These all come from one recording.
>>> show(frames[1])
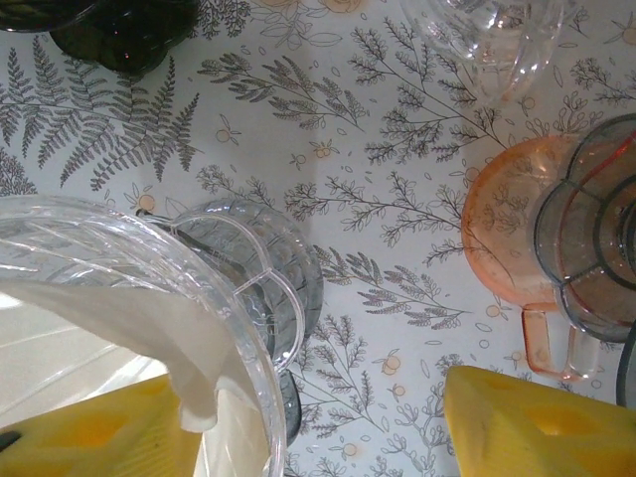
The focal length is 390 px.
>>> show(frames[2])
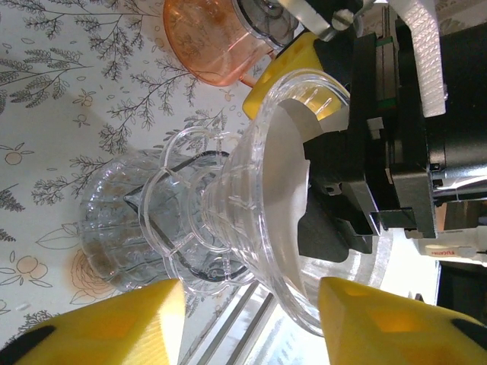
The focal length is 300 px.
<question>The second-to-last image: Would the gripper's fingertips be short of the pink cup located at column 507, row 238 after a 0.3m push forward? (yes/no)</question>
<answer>no</answer>
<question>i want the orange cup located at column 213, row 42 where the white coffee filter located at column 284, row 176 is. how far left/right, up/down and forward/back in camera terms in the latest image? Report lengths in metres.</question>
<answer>right by 0.049m, then down by 0.151m, then back by 0.217m</answer>
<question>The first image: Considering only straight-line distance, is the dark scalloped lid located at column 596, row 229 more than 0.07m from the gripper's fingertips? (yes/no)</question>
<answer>yes</answer>
